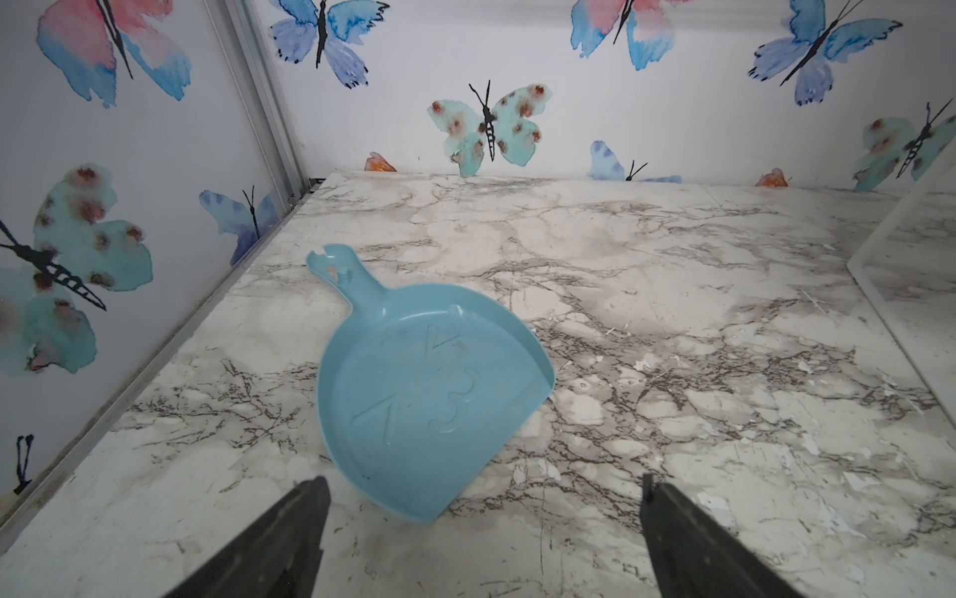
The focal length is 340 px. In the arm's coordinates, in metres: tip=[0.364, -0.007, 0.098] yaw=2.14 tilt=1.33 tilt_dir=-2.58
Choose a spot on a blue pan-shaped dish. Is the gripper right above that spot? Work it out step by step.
Blue pan-shaped dish: pixel (436, 372)
Going straight down, the gripper lands at: (476, 581)
Gap right in the picture ≈ -0.030 m
Gap up in the picture ≈ 0.106 m
Picture right, in the arm's axes = (cos(yaw), sin(yaw)) = (cos(2.14), sin(2.14)) = (-0.539, 0.842)
Picture up, in the arm's axes = (-sin(yaw), cos(yaw)) = (-0.842, -0.539)
Move = gap right × picture right + gap up × picture up = -0.030 × (-0.539, 0.842) + 0.106 × (-0.842, -0.539) = (-0.073, -0.082) m
Goal = tip + move = (0.364, -0.007) + (-0.073, -0.082) = (0.291, -0.089) m
Distance to move = √((-0.073)² + (-0.082)²) = 0.110 m
Lined up (within 0.02 m)? 0.110 ≥ 0.02, so no
